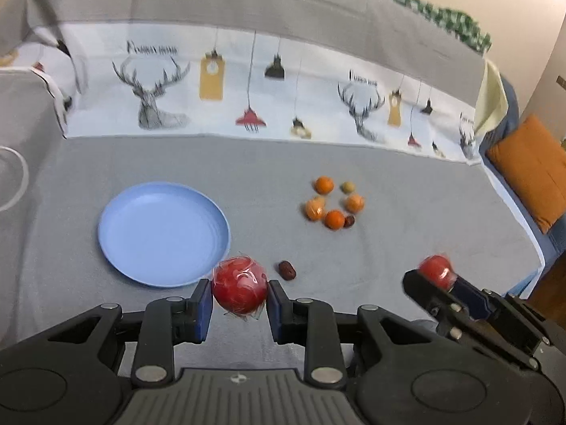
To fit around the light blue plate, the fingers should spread 19.7 centimeters.
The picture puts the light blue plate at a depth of 44.4 centimeters.
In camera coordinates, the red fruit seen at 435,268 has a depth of 16.9 centimeters.
